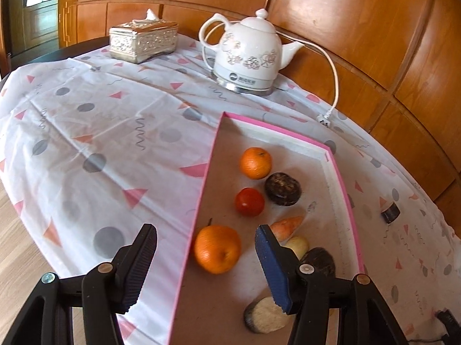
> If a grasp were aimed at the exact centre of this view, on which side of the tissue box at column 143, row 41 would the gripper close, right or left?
Right
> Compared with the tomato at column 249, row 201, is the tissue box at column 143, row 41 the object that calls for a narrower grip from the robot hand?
No
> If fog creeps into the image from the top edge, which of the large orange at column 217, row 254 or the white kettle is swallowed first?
The white kettle
